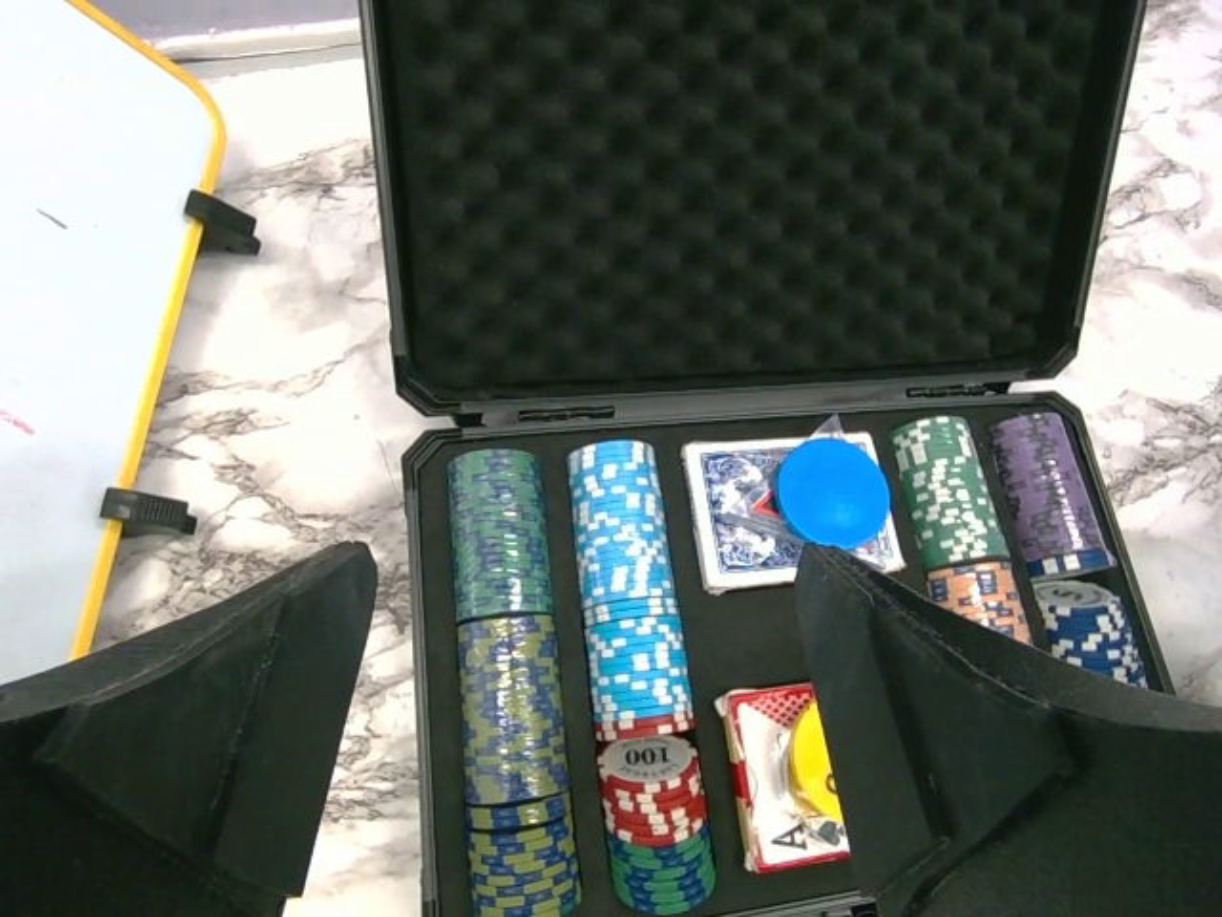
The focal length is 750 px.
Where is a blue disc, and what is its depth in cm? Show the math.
Location: (833, 495)
Edges: (777, 480), (889, 504)
Span in the image = sqrt((889 - 777)**2 + (504 - 480)**2) = 115 px
Physical span ~ 5.0 cm
Distance = focal length * physical span / span in the image = 750 * 5.0 / 115 = 32.6 cm
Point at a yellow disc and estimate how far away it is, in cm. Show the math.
Location: (812, 778)
Edges: (799, 720), (821, 815)
Span in the image = sqrt((821 - 799)**2 + (815 - 720)**2) = 98 px
Physical span ~ 3.4 cm
Distance = focal length * physical span / span in the image = 750 * 3.4 / 98 = 26.0 cm
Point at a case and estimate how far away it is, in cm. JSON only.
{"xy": [676, 224], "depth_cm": 34.0}
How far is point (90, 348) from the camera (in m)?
0.318
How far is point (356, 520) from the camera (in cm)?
36.0
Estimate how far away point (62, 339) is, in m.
0.309
